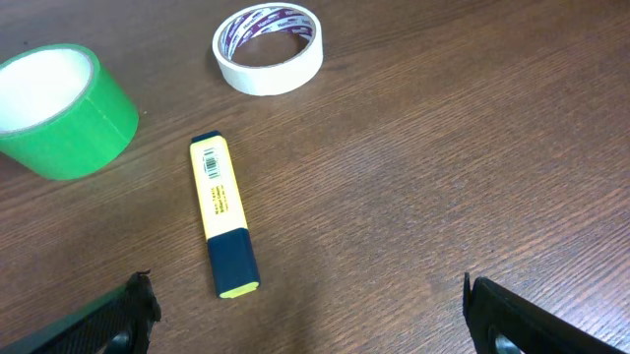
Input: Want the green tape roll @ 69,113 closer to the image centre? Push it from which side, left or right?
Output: left
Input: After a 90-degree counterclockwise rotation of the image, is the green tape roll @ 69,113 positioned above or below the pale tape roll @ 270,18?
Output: below
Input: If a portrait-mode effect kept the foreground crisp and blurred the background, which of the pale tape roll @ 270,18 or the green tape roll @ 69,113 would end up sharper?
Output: the green tape roll
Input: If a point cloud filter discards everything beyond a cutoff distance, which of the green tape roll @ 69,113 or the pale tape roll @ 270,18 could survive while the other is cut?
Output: the green tape roll
